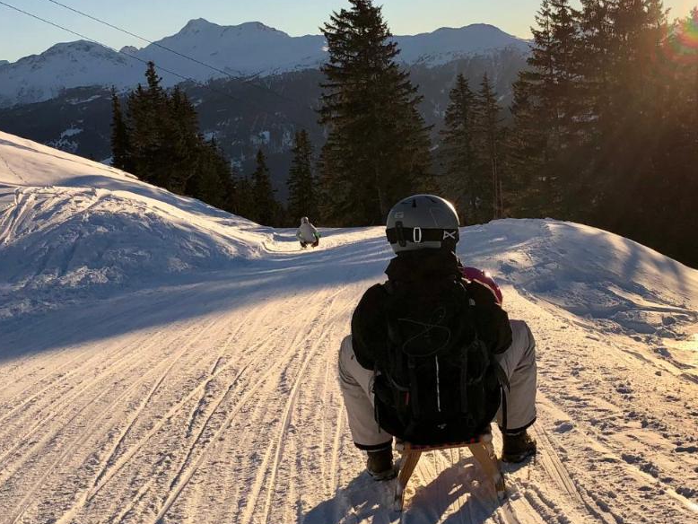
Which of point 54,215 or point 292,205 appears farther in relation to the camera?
point 292,205

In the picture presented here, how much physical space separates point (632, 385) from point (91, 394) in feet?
16.3

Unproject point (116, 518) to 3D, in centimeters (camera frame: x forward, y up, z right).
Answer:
(347, -144, -131)

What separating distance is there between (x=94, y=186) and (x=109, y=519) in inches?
689

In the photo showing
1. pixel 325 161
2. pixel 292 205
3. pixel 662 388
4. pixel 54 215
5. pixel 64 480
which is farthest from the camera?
pixel 292 205

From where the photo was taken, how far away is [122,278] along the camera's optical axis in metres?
11.7

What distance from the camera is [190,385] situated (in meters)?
5.88

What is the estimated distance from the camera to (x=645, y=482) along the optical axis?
3.34 meters

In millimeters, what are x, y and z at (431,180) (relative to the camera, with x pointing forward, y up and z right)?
(36199, 5174, 5277)

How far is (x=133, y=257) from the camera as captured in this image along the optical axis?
41.5ft

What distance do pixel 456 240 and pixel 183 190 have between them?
49670 millimetres

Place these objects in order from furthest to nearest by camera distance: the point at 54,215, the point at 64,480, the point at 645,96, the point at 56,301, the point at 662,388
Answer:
the point at 645,96 > the point at 54,215 > the point at 56,301 > the point at 662,388 > the point at 64,480

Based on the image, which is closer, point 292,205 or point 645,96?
point 645,96

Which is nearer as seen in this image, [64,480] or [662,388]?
[64,480]

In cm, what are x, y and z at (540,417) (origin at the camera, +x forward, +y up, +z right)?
(449, -118, 147)

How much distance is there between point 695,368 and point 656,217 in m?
29.7

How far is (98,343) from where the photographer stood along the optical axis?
7.72m

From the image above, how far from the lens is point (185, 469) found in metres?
4.04

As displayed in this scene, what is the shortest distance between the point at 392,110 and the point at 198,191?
2648 centimetres

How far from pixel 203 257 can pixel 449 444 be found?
1186 centimetres

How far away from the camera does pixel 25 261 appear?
36.1ft

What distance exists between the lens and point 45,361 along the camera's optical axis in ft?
22.9

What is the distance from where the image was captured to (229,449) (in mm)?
4338
